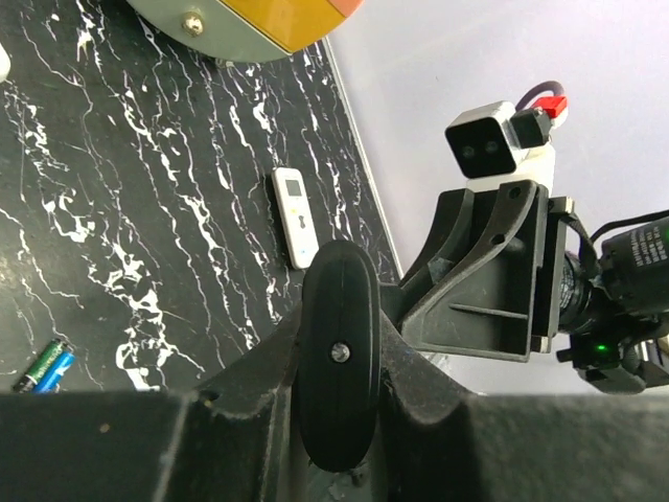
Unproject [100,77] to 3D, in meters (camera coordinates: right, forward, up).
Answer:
(-0.218, 0.426, 0.162)

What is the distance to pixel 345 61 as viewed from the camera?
856 millimetres

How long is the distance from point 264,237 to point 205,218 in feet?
0.293

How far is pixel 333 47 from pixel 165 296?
0.628m

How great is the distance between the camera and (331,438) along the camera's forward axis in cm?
8.6

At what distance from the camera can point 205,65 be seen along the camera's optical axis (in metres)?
0.543

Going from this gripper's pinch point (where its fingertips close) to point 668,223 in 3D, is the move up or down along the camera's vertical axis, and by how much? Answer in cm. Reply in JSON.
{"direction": "up", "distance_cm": 3.6}

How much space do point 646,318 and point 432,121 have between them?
1.871 feet

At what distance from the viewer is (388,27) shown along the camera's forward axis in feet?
2.620

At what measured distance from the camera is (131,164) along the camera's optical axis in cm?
43.3

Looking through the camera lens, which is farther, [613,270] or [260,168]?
[260,168]

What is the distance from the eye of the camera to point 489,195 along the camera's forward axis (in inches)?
10.80

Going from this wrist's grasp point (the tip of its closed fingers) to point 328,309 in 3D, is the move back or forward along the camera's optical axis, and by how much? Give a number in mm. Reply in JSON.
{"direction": "back", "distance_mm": 60}

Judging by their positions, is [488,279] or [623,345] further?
[623,345]

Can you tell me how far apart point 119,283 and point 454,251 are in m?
0.292

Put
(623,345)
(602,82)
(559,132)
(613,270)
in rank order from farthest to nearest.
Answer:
1. (559,132)
2. (602,82)
3. (623,345)
4. (613,270)

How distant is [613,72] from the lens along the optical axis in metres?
0.640

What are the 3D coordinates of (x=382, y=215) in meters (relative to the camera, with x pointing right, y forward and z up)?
(0.089, 0.839, 0.065)

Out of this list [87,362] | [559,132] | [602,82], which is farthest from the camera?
[559,132]

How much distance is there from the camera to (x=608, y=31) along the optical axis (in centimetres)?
63.1

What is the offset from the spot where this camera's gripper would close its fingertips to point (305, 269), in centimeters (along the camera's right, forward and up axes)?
(-3.9, 46.2, -0.6)

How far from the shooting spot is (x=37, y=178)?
361 millimetres

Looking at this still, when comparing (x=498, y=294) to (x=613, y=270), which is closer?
(x=498, y=294)

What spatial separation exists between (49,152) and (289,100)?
0.368 m

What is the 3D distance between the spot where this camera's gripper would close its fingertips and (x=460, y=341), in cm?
10.5

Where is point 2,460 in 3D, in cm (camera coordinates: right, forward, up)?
(-2.3, 3.1, -1.4)

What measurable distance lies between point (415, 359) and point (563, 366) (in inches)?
32.38
